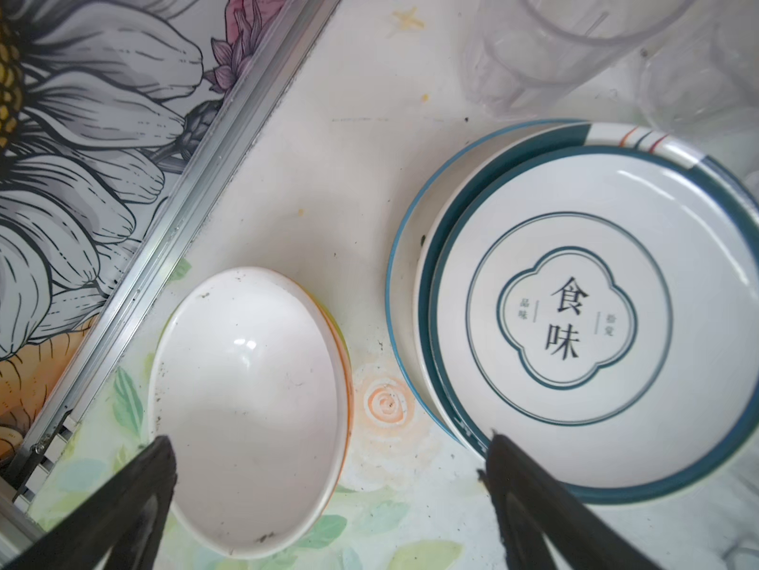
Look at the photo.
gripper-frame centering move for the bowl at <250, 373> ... 4.8 cm left; 4.9 cm down.
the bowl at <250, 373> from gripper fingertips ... 11.1 cm.
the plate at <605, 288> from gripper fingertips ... 19.2 cm.
